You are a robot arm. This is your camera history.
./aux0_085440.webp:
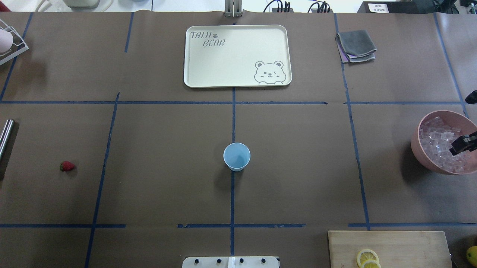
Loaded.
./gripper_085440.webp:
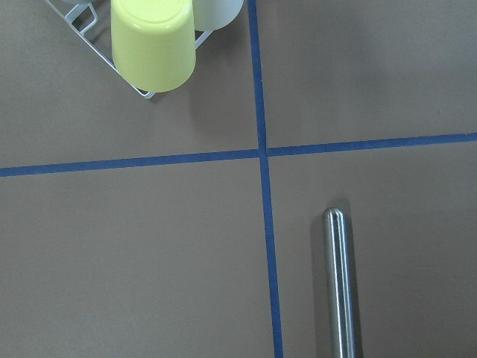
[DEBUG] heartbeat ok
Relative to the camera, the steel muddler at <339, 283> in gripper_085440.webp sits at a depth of 14.9 inches.
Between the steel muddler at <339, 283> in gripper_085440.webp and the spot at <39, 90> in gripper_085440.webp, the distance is 16.0 inches.
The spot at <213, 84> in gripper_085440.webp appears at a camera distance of 15.8 inches.
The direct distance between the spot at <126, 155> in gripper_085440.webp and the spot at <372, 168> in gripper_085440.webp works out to 11.1 inches.
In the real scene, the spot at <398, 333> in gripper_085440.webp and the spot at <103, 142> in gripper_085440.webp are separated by 15.8 inches, point to point.
